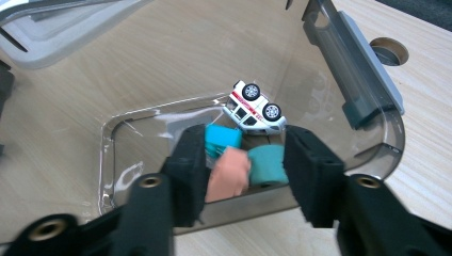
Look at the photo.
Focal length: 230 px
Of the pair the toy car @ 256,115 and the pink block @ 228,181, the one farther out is the toy car.
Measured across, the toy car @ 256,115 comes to 0.037 meters.
